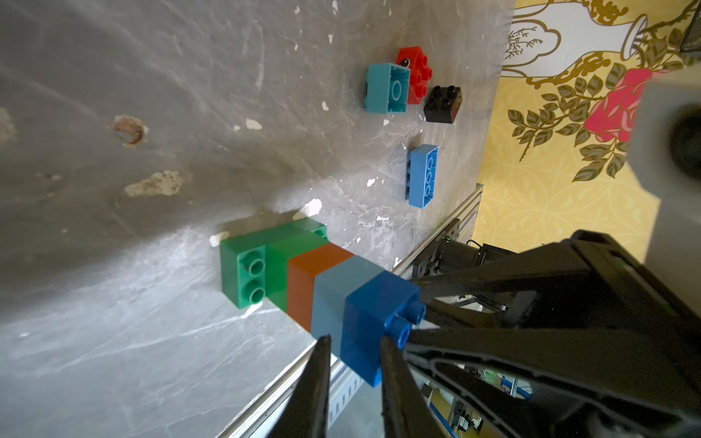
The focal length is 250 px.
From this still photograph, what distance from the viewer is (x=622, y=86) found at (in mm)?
476

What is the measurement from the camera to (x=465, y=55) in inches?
13.40

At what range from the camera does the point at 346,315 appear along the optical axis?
0.339 feet

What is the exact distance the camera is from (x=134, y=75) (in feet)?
0.297

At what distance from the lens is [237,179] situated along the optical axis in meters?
0.131

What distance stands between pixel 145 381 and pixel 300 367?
0.122 meters

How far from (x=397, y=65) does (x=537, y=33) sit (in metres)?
0.564

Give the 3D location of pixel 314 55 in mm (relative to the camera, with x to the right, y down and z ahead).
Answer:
(-23, -90, 150)

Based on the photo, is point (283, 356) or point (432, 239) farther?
point (432, 239)

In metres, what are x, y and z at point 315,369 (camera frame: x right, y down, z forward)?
(-0.011, 0.045, 0.075)

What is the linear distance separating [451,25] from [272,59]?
0.838 feet

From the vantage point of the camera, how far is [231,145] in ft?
0.408

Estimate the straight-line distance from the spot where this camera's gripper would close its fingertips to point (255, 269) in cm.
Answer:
6.9

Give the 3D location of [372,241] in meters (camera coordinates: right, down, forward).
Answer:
(0.022, 0.030, 0.265)

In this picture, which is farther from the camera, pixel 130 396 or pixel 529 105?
pixel 529 105

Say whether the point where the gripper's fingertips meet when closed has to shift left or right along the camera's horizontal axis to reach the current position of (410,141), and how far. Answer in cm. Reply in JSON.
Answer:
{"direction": "right", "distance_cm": 6.6}

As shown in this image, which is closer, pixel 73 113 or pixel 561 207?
pixel 73 113

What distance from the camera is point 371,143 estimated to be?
0.715ft

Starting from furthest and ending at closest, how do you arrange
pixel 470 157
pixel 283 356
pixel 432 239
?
pixel 470 157 > pixel 432 239 > pixel 283 356

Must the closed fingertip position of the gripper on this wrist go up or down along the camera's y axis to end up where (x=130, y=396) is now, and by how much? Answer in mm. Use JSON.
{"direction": "down", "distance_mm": 32}

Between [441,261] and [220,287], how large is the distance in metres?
0.372

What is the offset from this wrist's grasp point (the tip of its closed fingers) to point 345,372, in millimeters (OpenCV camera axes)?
(-8, 121, 185)

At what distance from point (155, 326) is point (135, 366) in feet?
0.061

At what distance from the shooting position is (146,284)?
110 mm

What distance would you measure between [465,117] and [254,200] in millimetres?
389

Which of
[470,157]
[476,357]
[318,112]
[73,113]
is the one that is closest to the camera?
[73,113]

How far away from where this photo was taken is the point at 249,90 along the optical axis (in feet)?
0.407
